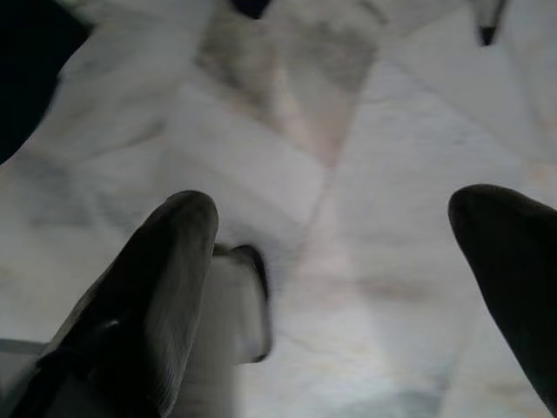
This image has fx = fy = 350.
**Tell me: the point at 109,221 or the point at 156,31, which is nearer the camera? Answer in a sentence.**
It looks like the point at 109,221 is nearer.

**How much distance separates the camera from the point at 355,384? Answer in a sentence.**
Its depth is about 60.3 cm.

**I need the actual distance from the point at 156,31 to the point at 318,263, not the on-screen one. Tell me briefly.**
64.2 cm

